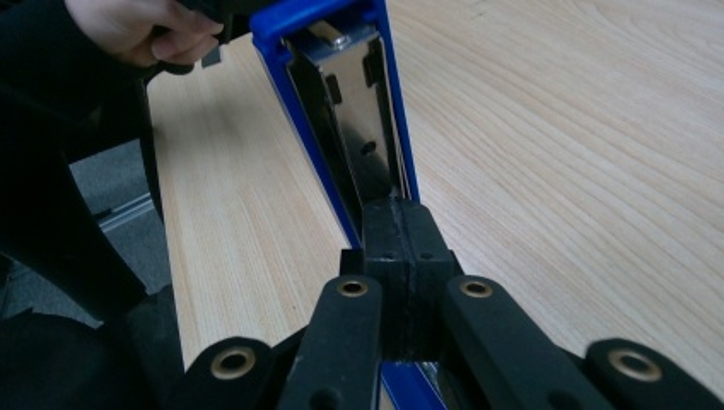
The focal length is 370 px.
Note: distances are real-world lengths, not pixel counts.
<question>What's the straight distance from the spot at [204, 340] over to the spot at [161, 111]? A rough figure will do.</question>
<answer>24 cm</answer>
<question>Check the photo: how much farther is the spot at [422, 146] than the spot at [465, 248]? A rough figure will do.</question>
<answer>5 cm</answer>
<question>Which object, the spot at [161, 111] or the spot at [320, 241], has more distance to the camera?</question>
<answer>The spot at [161, 111]</answer>
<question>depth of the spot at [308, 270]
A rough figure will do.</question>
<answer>19 cm</answer>
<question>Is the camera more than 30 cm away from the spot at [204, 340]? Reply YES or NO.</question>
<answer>NO</answer>
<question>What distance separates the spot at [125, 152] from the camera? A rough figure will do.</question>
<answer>154 cm</answer>
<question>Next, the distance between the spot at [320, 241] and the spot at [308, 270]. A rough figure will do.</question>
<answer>2 cm</answer>
